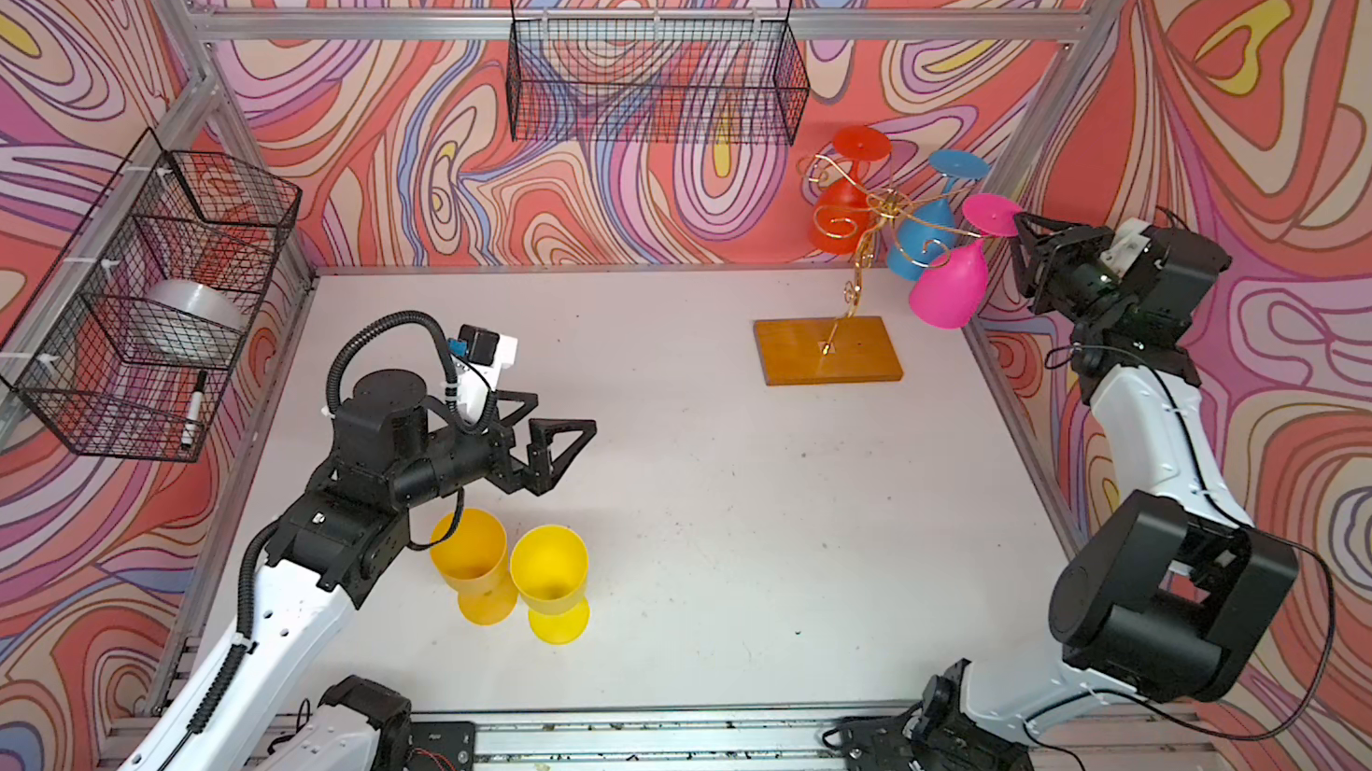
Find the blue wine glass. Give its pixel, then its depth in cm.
(920, 230), 95.5 cm
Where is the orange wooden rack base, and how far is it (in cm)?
(833, 349), 110.6 cm
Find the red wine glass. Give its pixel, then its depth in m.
(843, 210), 0.965 m
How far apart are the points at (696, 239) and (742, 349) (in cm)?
23.9
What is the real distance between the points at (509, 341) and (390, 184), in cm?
63.5
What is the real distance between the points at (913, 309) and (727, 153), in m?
0.385
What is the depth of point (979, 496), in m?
0.965
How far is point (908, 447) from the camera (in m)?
1.009
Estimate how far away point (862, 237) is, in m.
0.954
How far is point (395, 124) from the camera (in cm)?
105.9
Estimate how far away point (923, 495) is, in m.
0.960
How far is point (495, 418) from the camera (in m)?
0.646
